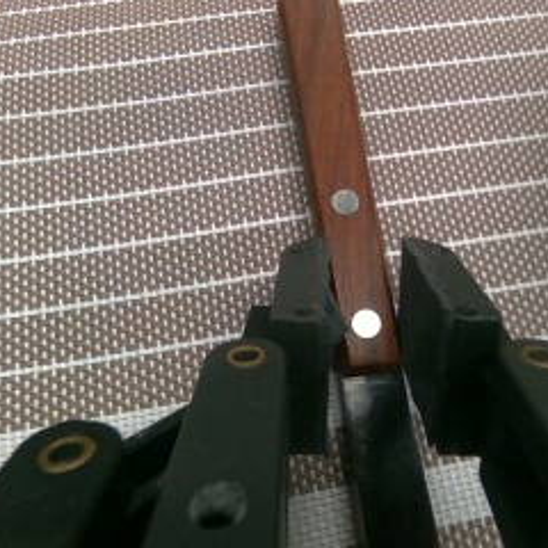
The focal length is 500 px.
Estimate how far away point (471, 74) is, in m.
0.134
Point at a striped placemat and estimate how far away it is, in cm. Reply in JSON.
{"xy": [135, 202], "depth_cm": 12.0}
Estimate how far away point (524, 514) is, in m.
0.065
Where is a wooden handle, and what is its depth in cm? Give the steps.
Location: (325, 94)
Edge pixels: (312, 189), (368, 179)
Size in pixels = sqrt((368 - 312)^2 + (189 - 179)^2) = 57 px
Real size: about 1.2 cm
Depth = focal length * real size / size in pixels = 500 * 1.2 / 57 = 10.5 cm
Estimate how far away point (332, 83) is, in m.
0.110
